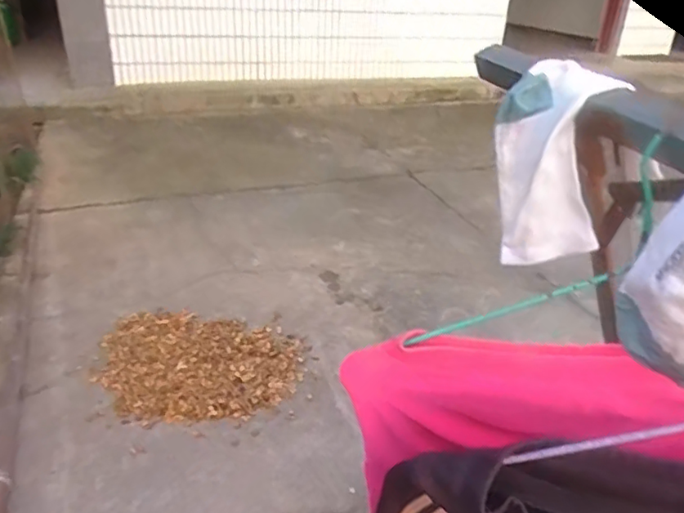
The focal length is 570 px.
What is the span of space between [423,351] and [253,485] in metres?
1.509

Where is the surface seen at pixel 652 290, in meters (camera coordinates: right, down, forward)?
(0.181, 0.020, 0.333)

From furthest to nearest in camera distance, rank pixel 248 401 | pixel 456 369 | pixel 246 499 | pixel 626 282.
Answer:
pixel 248 401 → pixel 246 499 → pixel 456 369 → pixel 626 282

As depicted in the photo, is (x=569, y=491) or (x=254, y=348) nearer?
(x=569, y=491)

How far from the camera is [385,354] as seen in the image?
0.411 m

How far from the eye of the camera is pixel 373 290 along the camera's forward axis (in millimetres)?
2948

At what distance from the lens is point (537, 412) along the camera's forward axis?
0.418m

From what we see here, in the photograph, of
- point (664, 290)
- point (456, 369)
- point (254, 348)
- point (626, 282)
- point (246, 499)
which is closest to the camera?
point (664, 290)

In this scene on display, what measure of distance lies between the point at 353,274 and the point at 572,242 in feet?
8.104

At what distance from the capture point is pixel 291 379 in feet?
7.198

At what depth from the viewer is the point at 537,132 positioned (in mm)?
432

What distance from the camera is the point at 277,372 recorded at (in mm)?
2239

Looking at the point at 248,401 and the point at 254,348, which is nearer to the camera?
the point at 248,401

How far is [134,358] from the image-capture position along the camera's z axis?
7.481ft

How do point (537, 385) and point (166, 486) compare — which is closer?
point (537, 385)

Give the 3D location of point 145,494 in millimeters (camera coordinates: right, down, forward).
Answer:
(-578, 702, 1687)

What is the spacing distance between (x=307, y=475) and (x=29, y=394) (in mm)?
1101

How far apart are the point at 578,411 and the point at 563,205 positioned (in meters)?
0.154

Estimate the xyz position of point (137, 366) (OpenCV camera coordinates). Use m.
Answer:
(-0.803, 0.432, 2.250)

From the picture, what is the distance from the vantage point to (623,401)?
415 mm

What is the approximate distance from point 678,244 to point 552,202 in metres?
0.132

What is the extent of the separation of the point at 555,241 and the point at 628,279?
0.102 m

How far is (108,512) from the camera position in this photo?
164.1 cm
